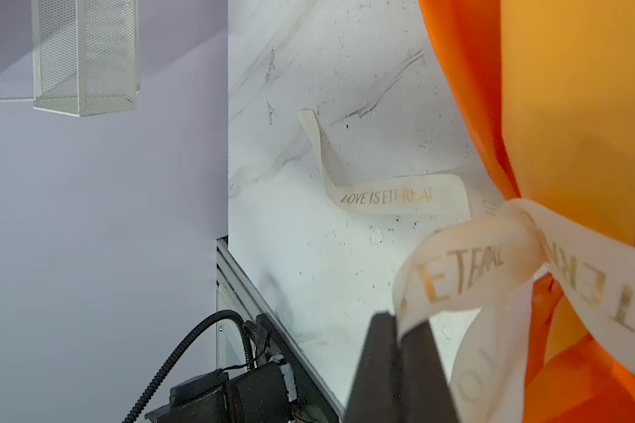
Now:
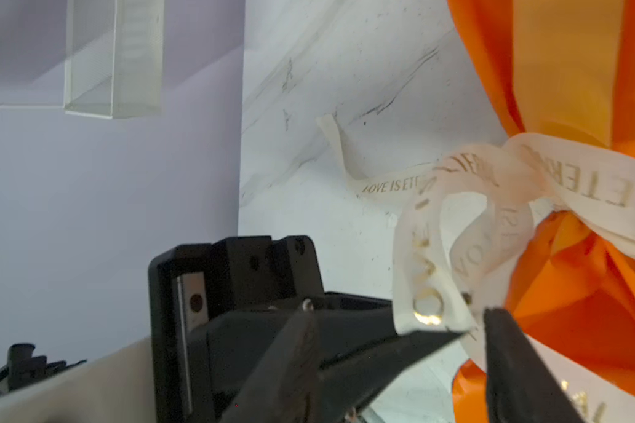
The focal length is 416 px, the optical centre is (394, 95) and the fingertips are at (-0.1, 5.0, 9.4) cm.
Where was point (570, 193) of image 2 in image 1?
[586, 305]
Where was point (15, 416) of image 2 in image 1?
out of view
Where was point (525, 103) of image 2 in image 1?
[518, 158]
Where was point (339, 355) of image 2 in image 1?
out of view
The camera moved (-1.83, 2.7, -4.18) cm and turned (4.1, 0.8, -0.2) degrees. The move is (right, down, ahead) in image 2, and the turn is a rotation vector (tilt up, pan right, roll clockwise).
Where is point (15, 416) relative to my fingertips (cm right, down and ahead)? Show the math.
In image 1: out of view, so can't triangulate
Depth by eye ≈ 8.3 cm
Right of the camera ≈ -7.6 cm
Down from the camera ≈ 6.0 cm
Offset = (right, down, depth) − fingertips = (-7.6, 6.0, 8.3) − (-0.1, 5.0, 9.4) = (-7.5, 1.0, -1.1) cm
Between the fingers? no
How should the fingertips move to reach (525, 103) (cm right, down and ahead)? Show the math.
In image 1: (518, 158)
Lens distortion: small
With the camera's turn undone = (518, 158) rotated by (-4.1, -0.8, 0.2) degrees = (513, 189)
Parallax in y = 189 − 103 = 86 px
Pixels from centre = 189 − 95 = 94 px
Depth = (focal length × move down − pixels from centre × move ahead) ÷ parallax = (416 × 2.7 − 94 × (-4.18)) ÷ 86 = (1123.2 − (-392.92)) ÷ 86 = 1516.12 ÷ 86 = 17.6 cm
Right of the camera = (x − centre x) × depth ÷ focal length = (525 − 394) × 17.6 ÷ 416 = 5.5 cm
Down from the camera = (y − centre y) × depth ÷ focal length = (103 − 95) × 17.6 ÷ 416 = 0.3 cm
Offset = (right, down, depth) − fingertips = (5.5, 0.3, 17.6) − (-0.1, 5.0, 9.4) = (5.6, -4.7, 8.2) cm
Between the fingers? no
